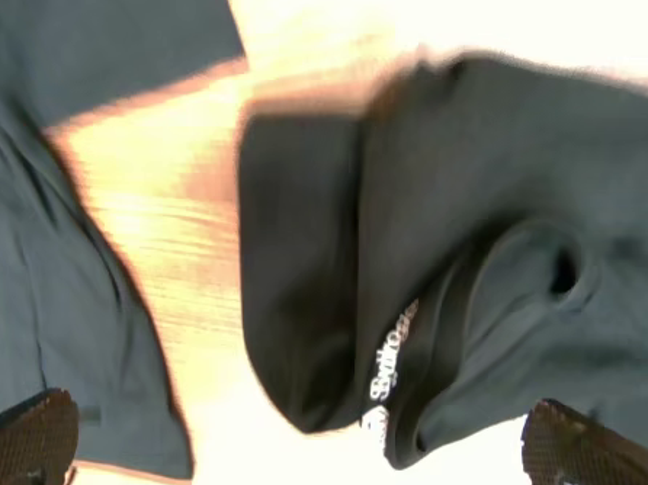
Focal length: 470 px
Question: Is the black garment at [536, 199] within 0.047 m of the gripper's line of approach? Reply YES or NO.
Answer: NO.

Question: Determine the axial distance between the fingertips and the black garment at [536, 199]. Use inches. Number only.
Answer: 5.8

